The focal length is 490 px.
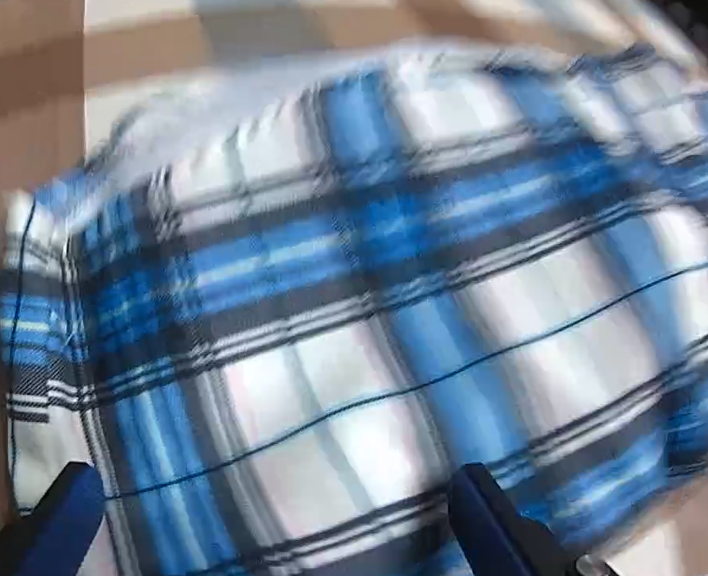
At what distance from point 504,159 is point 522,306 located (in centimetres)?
5.6

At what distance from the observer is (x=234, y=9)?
0.790 feet

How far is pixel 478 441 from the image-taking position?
5.07 inches

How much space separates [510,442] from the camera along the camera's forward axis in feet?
0.425

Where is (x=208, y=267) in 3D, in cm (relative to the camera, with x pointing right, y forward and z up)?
(-4.1, 13.6, 0.6)

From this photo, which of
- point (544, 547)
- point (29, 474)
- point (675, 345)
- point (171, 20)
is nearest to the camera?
point (544, 547)

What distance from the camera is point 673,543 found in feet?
0.514

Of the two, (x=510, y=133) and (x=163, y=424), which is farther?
(x=510, y=133)

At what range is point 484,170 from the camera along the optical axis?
164 millimetres

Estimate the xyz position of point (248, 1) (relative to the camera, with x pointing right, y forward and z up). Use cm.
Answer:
(-5.4, 24.7, 16.9)

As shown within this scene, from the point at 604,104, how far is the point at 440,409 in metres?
0.179

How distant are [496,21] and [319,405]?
302mm

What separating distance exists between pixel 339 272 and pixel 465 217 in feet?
0.152

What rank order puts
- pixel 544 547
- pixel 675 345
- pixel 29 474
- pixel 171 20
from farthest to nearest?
pixel 171 20
pixel 675 345
pixel 29 474
pixel 544 547

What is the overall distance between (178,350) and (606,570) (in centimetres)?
11.6

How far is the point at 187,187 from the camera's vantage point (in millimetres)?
144

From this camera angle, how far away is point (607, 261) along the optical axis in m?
0.158

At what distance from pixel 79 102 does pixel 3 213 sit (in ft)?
0.215

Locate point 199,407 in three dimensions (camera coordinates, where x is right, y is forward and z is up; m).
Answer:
(-0.040, 0.122, -0.031)

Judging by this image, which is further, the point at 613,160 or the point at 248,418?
the point at 613,160

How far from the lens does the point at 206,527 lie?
11.1cm

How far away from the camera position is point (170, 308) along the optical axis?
130 millimetres

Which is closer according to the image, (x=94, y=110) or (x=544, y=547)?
(x=544, y=547)
